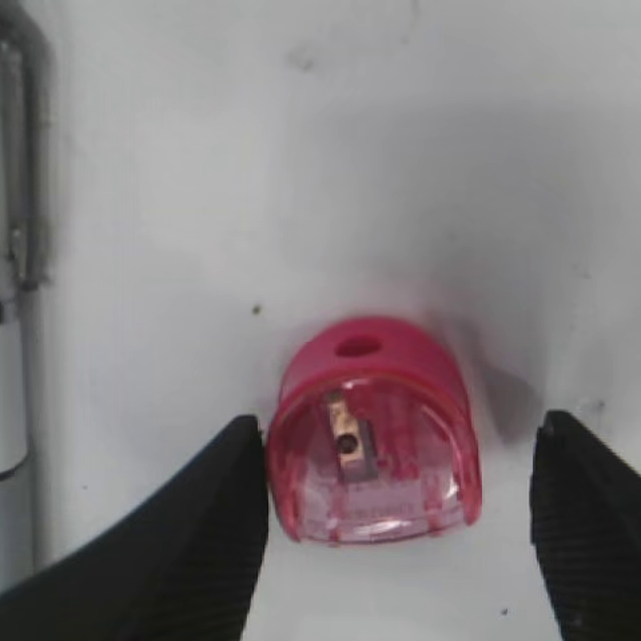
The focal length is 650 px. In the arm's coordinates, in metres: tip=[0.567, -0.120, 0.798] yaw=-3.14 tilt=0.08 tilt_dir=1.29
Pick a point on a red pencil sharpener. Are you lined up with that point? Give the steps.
Red pencil sharpener: pixel (374, 448)
Where the gripper would land: (395, 432)
Gap right in the picture ≈ -0.003 m
Gap up in the picture ≈ 0.007 m (measured in the arm's xy plane; from this camera angle, the point appears below the landing spot)
Picture right, in the arm's axes = (cos(yaw), sin(yaw)) = (cos(-3.14), sin(-3.14)) = (-1.000, -0.002)
Picture up, in the arm's axes = (-sin(yaw), cos(yaw)) = (0.002, -1.000)
Move = gap right × picture right + gap up × picture up = -0.003 × (-1.000, -0.002) + 0.007 × (0.002, -1.000) = (0.003, -0.007) m
Target = tip + move = (0.567, -0.120) + (0.003, -0.007) = (0.570, -0.127) m
Length of the move = √(0.003² + (-0.007)²) = 0.008 m
Lined up (within 0.02 m)? 0.008 < 0.02, so yes
